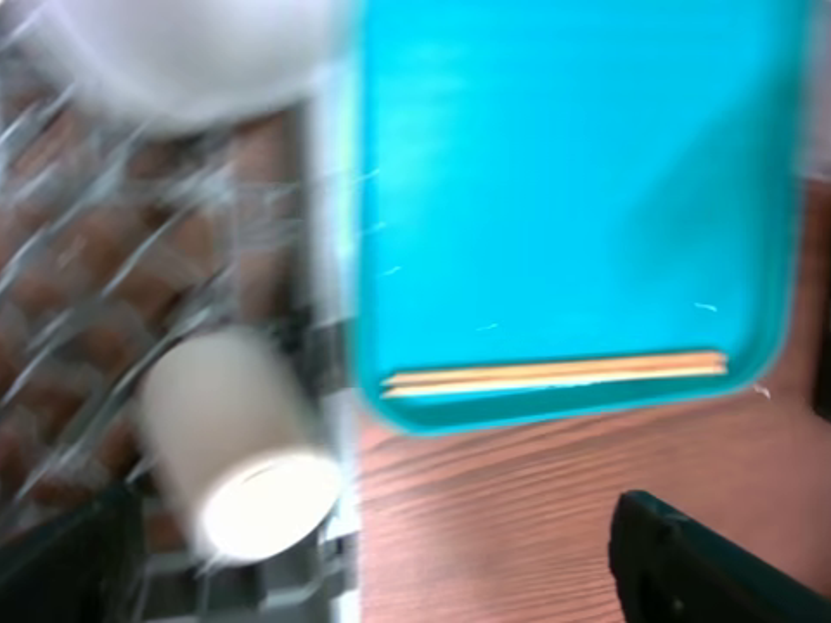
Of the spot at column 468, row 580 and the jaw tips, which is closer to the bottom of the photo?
the spot at column 468, row 580

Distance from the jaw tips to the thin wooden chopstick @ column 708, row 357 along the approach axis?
0.267 metres

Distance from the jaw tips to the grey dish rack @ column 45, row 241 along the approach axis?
0.190 metres

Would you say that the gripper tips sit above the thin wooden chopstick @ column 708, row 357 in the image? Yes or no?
no

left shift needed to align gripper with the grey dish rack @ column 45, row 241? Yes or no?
yes

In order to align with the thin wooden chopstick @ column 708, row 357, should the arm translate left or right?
right

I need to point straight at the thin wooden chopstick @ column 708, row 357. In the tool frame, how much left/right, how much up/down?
0.229 metres to the right; 0.128 metres down

